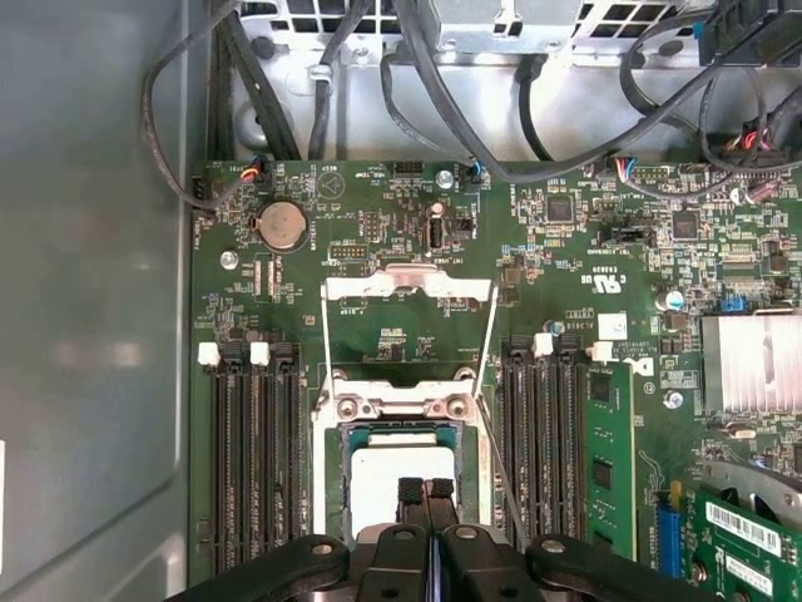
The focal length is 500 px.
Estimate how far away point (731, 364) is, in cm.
21.0
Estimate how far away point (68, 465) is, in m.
0.133
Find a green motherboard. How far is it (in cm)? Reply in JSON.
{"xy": [605, 420], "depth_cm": 19.6}
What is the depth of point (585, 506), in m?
0.209
